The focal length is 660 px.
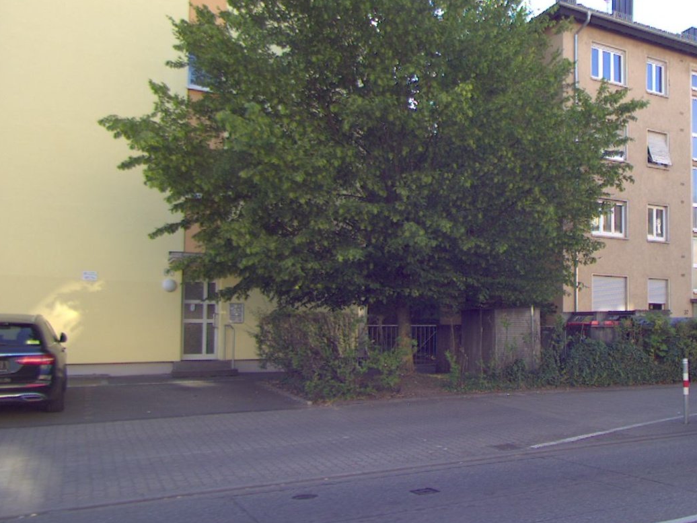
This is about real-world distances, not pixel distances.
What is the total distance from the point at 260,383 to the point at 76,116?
8184mm

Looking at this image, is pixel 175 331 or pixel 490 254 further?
pixel 175 331

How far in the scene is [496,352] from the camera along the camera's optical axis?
15.3m

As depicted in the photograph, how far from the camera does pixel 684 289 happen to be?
2423 centimetres

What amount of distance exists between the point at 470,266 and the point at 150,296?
8.22m

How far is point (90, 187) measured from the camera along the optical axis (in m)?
17.4

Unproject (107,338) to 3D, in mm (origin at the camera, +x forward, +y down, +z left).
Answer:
(17206, 1809, 5686)

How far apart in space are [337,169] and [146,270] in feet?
25.5

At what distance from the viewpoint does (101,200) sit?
1741 cm

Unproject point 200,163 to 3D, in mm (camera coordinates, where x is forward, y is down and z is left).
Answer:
(12535, -1650, 2560)

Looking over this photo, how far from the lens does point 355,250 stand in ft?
34.8

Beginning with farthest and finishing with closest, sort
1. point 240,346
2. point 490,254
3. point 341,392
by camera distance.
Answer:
point 240,346
point 490,254
point 341,392

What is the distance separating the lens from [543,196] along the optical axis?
1263 cm

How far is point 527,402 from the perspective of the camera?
10.5 m

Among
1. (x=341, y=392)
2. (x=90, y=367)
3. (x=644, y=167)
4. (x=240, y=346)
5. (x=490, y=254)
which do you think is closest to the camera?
(x=341, y=392)

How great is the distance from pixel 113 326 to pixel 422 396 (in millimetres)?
9042

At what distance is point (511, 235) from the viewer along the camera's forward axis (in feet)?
37.6

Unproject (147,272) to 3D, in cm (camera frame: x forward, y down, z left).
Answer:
(1763, 29, 490)

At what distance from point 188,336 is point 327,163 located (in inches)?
341

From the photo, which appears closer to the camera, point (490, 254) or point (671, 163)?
point (490, 254)

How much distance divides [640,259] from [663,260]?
3.78 ft

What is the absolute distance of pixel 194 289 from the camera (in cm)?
1827

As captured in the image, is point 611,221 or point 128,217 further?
point 611,221
